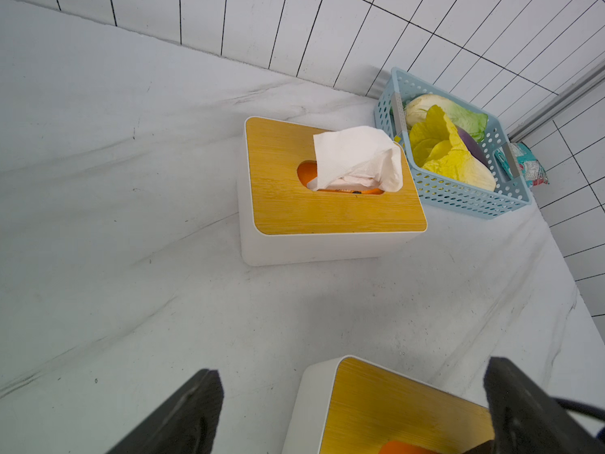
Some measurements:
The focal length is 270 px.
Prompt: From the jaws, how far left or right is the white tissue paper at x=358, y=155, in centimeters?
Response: right by 1.9 cm

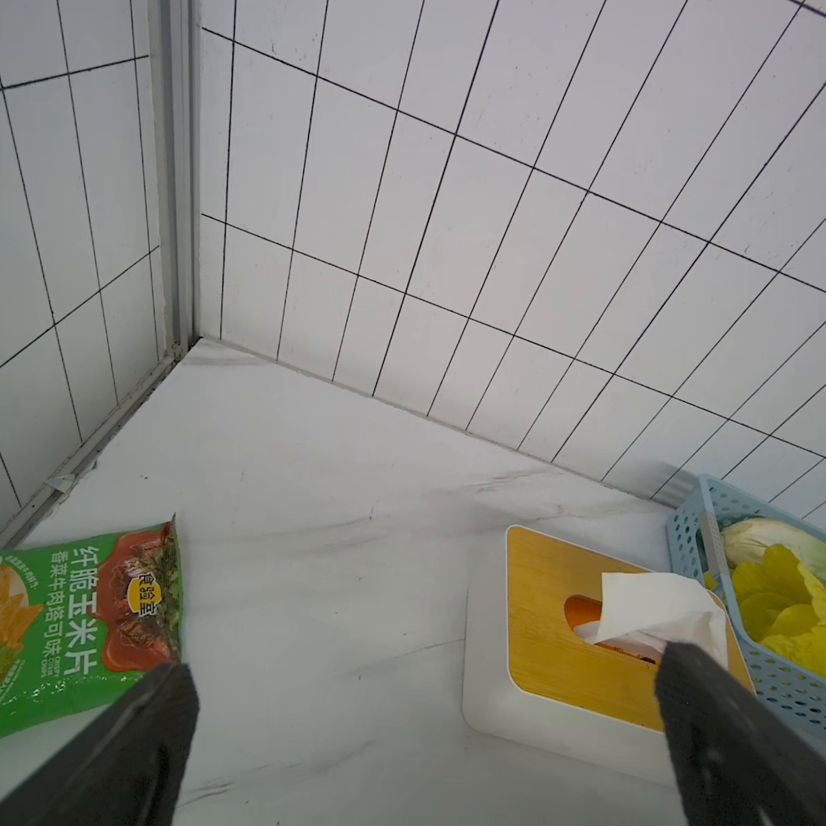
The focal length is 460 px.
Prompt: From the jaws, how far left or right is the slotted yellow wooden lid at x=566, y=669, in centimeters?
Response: right by 11.7 cm

